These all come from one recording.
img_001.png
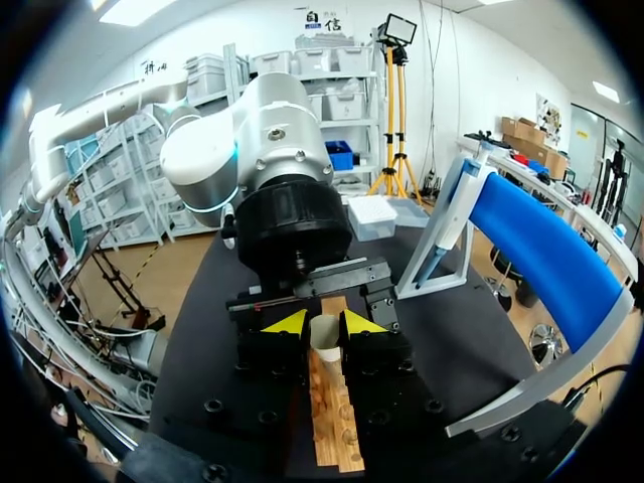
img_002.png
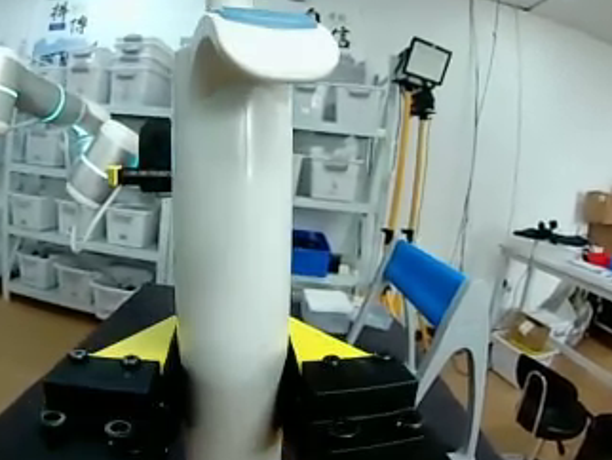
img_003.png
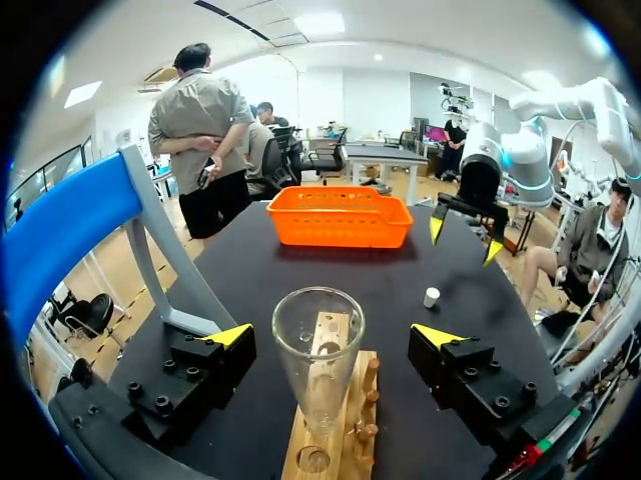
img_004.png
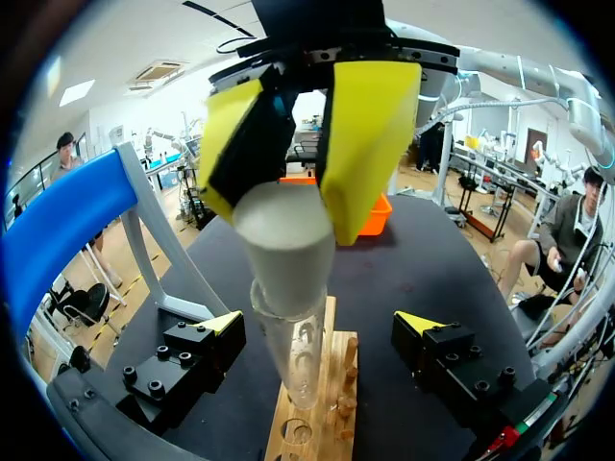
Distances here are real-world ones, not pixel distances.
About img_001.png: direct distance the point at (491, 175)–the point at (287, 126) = 23.2 cm
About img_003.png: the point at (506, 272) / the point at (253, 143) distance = 243.1 cm
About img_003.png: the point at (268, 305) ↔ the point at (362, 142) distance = 333.7 cm
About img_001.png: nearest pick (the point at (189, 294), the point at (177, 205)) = the point at (189, 294)
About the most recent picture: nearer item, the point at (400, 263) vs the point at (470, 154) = the point at (400, 263)
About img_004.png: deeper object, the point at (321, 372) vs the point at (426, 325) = the point at (321, 372)
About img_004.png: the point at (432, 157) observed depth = 357.5 cm
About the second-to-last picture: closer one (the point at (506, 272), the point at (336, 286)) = the point at (336, 286)
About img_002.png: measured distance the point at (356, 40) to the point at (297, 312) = 221.8 cm
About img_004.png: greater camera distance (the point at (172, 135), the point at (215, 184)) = the point at (172, 135)
